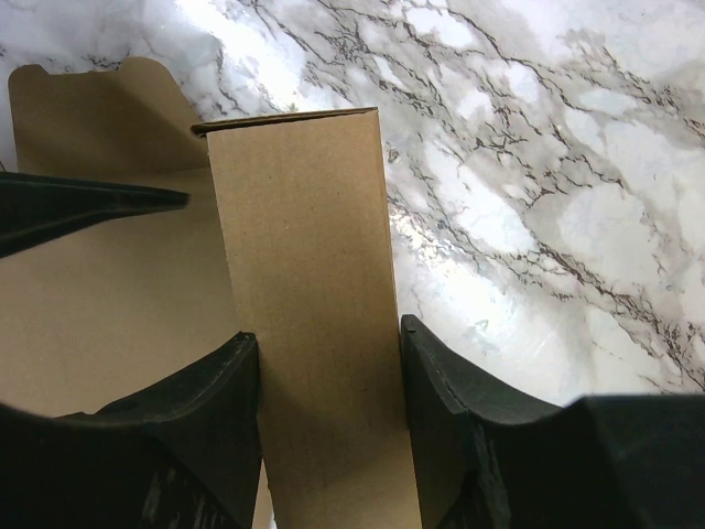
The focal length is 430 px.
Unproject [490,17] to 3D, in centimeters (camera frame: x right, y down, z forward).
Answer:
(6.4, -11.8, 20.2)

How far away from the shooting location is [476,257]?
0.22 metres

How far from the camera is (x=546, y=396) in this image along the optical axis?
0.772ft

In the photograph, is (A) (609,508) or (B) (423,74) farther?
(B) (423,74)

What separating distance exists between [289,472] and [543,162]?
0.18 meters

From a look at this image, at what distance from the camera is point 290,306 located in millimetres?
118

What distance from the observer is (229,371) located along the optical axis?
9.4cm

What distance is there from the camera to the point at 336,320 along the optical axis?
121 millimetres

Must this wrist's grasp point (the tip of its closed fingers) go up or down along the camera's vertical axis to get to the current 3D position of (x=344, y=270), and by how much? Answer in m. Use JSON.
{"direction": "up", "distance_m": 0.019}

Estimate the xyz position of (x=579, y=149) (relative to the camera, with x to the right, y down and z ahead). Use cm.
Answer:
(11.2, -5.9, 21.5)

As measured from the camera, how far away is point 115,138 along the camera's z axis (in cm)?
18.4

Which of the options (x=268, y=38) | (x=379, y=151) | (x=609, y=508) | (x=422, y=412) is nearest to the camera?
(x=609, y=508)

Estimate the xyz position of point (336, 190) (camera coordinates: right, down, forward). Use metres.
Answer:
(-0.005, -0.021, 0.117)

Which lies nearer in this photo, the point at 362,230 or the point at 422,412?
the point at 422,412

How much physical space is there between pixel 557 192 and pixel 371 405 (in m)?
0.15

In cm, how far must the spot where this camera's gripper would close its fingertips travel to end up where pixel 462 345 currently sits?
10.3

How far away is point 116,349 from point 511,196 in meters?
0.21

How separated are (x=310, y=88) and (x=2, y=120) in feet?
0.46

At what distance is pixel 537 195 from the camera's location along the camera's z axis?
0.22 metres

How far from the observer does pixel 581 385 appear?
0.24 m

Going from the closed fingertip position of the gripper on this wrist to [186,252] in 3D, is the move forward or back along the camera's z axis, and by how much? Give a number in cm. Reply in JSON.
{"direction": "forward", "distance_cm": 5.8}

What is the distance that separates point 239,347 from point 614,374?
0.22 metres

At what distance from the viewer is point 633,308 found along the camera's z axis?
23.0 centimetres

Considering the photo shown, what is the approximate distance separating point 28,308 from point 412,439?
19.3 cm

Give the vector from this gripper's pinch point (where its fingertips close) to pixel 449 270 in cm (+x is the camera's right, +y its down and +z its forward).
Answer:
(5.4, -1.8, 7.2)

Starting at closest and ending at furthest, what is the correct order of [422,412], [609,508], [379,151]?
1. [609,508]
2. [422,412]
3. [379,151]

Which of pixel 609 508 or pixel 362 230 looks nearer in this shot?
pixel 609 508
